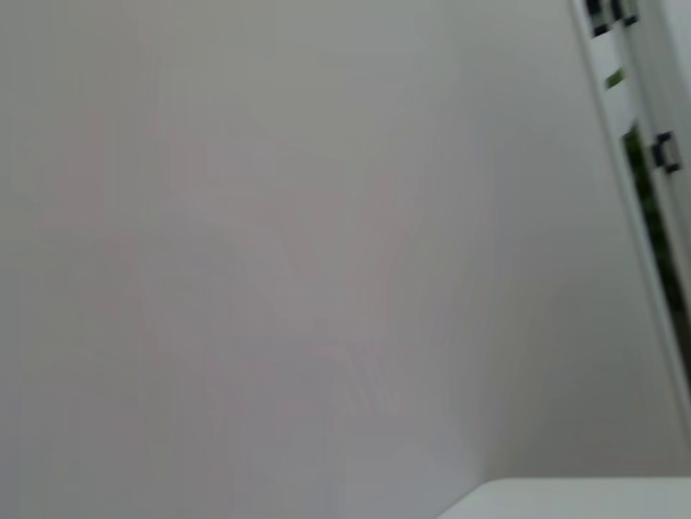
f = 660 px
I'm wondering how far point column 84, row 242 is from point column 546, row 76. [centimetres] Use a full sentence. The direct distance between point column 546, row 76 and point column 84, row 242 works out to 92.5 cm.
Which is the more faraway one, point column 42, row 457 or point column 546, row 76? Use a full sentence. Of point column 42, row 457 and point column 546, row 76, the one farther from the camera is point column 546, row 76.
Work out how far point column 647, row 417 is from point column 42, row 457. [centimetres] Use a full sentence. The segment joining point column 647, row 417 and point column 42, row 457 has a length of 105.9 cm.
Tell me how far into the scene point column 647, row 417 sits, measured from the camera. [centimetres] Use a full sentence. Relative to the camera, point column 647, row 417 sits at a depth of 116.5 cm.
